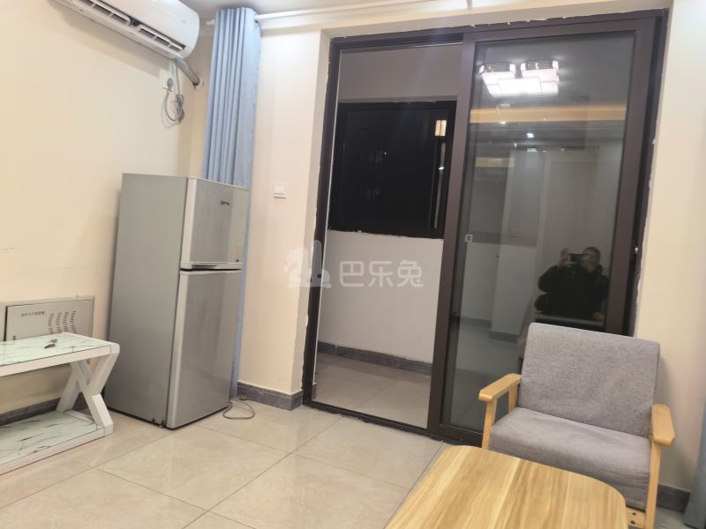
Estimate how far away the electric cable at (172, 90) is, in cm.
314.7
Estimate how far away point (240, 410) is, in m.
2.870
